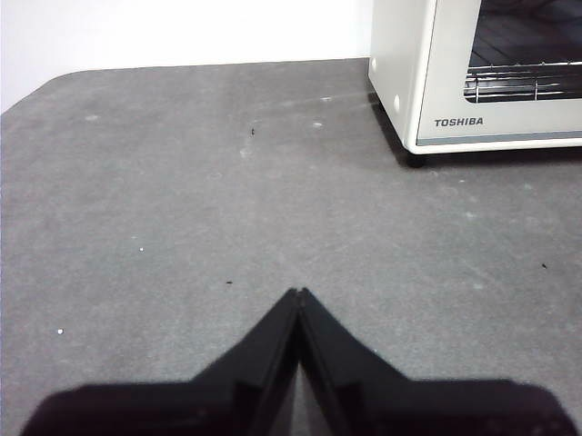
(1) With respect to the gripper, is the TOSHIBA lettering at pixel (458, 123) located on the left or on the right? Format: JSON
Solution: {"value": "right"}
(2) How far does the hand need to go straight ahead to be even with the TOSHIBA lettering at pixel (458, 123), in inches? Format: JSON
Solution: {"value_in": 10.1}
